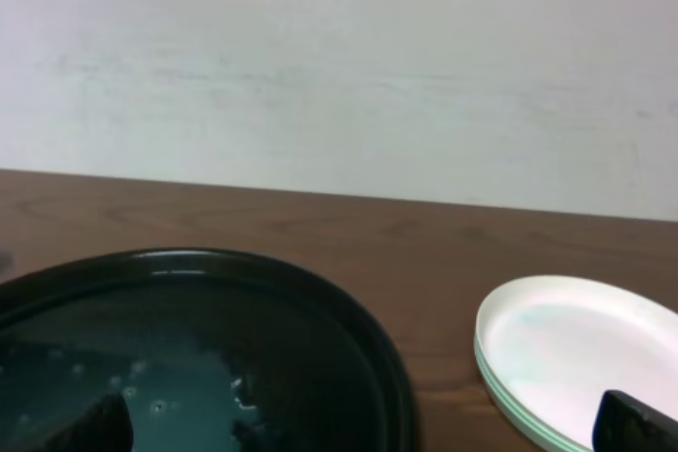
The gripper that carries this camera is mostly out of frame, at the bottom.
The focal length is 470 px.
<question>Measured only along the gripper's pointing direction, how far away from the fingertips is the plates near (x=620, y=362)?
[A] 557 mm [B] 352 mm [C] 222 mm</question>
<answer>[C] 222 mm</answer>
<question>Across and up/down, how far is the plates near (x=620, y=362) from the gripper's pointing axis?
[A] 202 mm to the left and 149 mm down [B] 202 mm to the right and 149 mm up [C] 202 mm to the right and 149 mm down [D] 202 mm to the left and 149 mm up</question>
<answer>[C] 202 mm to the right and 149 mm down</answer>
